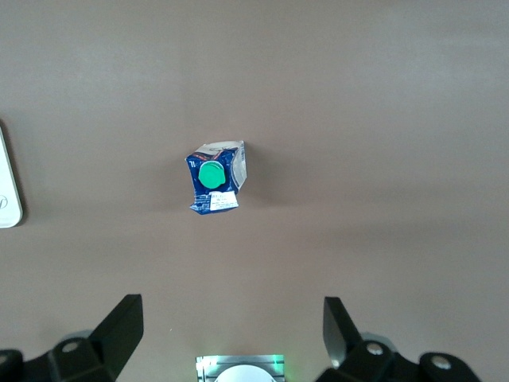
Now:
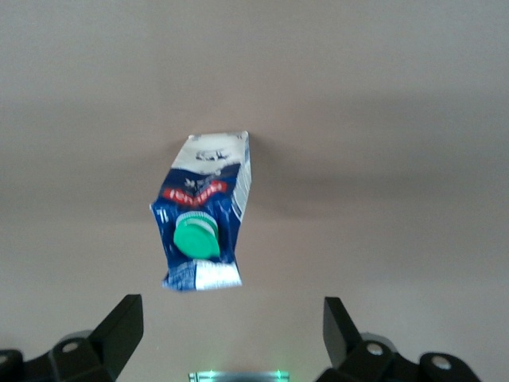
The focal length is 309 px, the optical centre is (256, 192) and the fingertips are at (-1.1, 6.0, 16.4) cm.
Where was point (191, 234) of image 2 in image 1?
[209, 170]
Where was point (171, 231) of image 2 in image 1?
[197, 172]
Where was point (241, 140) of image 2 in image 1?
[238, 142]
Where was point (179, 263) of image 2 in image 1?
[201, 193]
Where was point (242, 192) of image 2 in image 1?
[239, 175]
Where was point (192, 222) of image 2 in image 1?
[209, 164]
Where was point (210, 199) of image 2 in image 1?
[218, 156]
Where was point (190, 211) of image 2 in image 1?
[208, 160]
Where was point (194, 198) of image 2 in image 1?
[210, 157]
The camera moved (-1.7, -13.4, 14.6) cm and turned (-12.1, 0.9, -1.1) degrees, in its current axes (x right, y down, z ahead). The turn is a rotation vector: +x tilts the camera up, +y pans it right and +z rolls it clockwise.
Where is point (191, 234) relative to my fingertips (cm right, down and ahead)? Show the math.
In image 1: (209, 170)
Lens distortion: small
With the camera's turn undone = (209, 170) rotated by (12.1, -0.9, 1.1) degrees = (203, 101)
Shift in y = 101 − 234 = -133 px
Pixels from centre = 101 − 192 = -91 px
Depth = (focal length × move down − pixels from centre × move ahead) ÷ shift = (309 × (-13.4) − (-91) × 14.6) ÷ (-133) = (-4140.6 − (-1328.6)) ÷ (-133) = -2812 ÷ (-133) = 21.1 cm
Right of the camera = (x − centre x) × depth ÷ focal length = (191 − 256) × 21.1 ÷ 309 = -4.4 cm
Down from the camera = (y − centre y) × depth ÷ focal length = (234 − 192) × 21.1 ÷ 309 = 2.9 cm
Offset = (right, down, depth) − fingertips = (-4.4, 2.9, 21.1) − (-1.1, 6.0, 16.4) = (-3.3, -3.1, 4.7) cm
If I closed now, would that point be between the fingertips? no
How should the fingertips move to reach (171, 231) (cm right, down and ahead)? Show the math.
In image 1: (197, 172)
Lens distortion: small
With the camera's turn undone = (197, 172) rotated by (12.1, -0.9, 1.1) degrees = (191, 103)
Shift in y = 103 − 231 = -128 px
Pixels from centre = 103 − 192 = -89 px
Depth = (focal length × move down − pixels from centre × move ahead) ÷ shift = (309 × (-13.4) − (-89) × 14.6) ÷ (-128) = (-4140.6 − (-1299.4)) ÷ (-128) = -2841.2 ÷ (-128) = 22.2 cm
Right of the camera = (x − centre x) × depth ÷ focal length = (171 − 256) × 22.2 ÷ 309 = -6.1 cm
Down from the camera = (y − centre y) × depth ÷ focal length = (231 − 192) × 22.2 ÷ 309 = 2.8 cm
Offset = (right, down, depth) − fingertips = (-6.1, 2.8, 22.2) − (-1.1, 6.0, 16.4) = (-5.0, -3.2, 5.8) cm
If I closed now, would that point be between the fingertips? no
